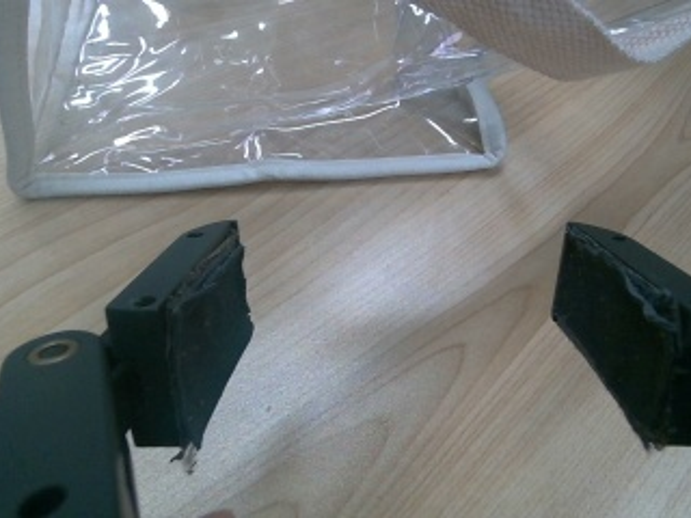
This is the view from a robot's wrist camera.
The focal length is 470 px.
Input: Is point (91, 374) less than 17 centimeters out from the lens?
(A) No
(B) Yes
Output: B
Input: Is point (359, 232) less than 40 centimeters out from the lens?
(A) No
(B) Yes
Output: B
Input: which is nearer, point (229, 322) or point (33, 270)
(A) point (229, 322)
(B) point (33, 270)
Output: A
Input: Work out how far point (191, 411) is from the camera's viewpoint.
(A) 8.2 centimeters
(B) 2.3 centimeters
(C) 15.5 centimeters
(D) 4.4 centimeters
Output: A
Input: How far does the camera sit from point (130, 260)?
(A) 35.1 centimeters
(B) 17.9 centimeters
(C) 9.1 centimeters
(D) 4.6 centimeters
Output: B
Input: For this image, determine the depth of point (268, 59).
(A) 11.5 centimeters
(B) 24.6 centimeters
(C) 16.8 centimeters
Output: B
